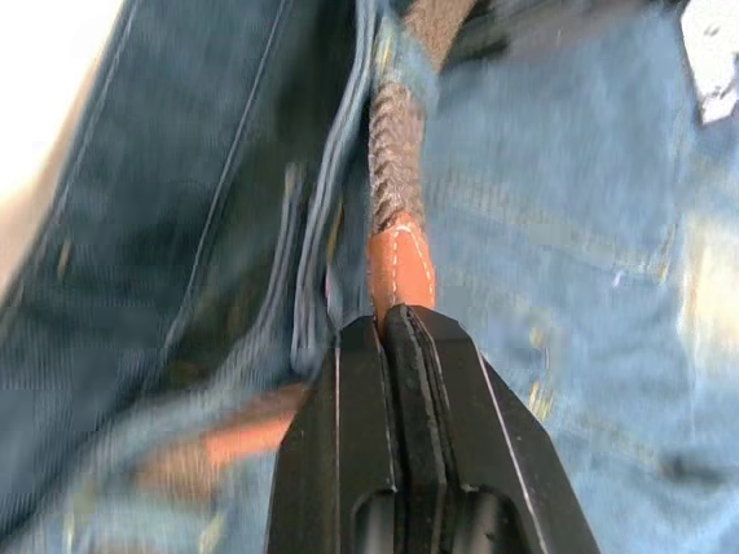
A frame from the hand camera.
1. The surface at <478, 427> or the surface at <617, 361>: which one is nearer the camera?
surface at <478, 427>
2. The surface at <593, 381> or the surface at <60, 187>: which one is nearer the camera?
surface at <60, 187>
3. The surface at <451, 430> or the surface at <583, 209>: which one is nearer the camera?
surface at <451, 430>
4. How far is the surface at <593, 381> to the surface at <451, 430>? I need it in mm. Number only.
222
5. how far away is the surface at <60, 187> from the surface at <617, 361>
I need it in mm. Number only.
262
